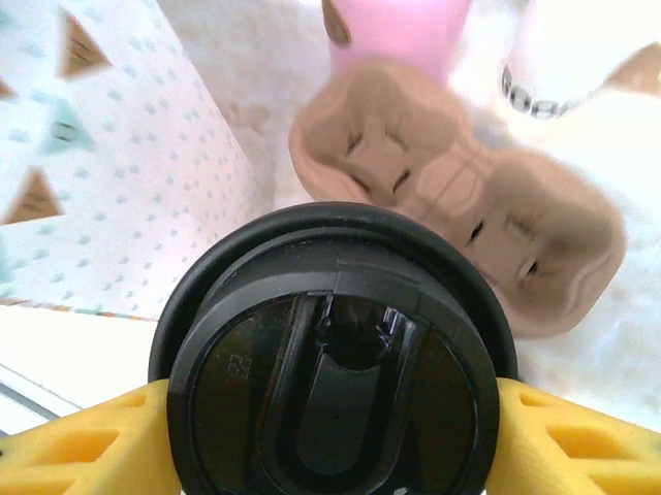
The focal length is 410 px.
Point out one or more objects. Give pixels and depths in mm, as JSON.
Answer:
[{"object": "takeout coffee", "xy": [336, 371], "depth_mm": 79}]

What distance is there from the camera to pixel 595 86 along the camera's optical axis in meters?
0.29

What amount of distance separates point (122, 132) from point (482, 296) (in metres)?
0.13

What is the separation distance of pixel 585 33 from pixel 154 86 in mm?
244

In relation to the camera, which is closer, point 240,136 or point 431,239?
point 431,239

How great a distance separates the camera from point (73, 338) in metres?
0.32

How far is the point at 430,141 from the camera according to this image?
0.924ft

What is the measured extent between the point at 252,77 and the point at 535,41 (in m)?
0.23

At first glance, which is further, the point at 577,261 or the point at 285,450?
the point at 577,261

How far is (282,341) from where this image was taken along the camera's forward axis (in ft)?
0.26

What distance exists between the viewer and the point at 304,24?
1.249 feet

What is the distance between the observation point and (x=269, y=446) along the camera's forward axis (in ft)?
0.26

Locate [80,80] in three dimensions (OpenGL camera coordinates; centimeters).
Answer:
(-7.3, 5.0, -11.7)

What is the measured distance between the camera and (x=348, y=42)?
0.912 feet

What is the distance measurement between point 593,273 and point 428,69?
179 mm

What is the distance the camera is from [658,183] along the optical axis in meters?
0.33

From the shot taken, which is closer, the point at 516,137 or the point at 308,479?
the point at 308,479

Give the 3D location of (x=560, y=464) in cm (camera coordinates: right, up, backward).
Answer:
(3.5, -3.2, -6.1)
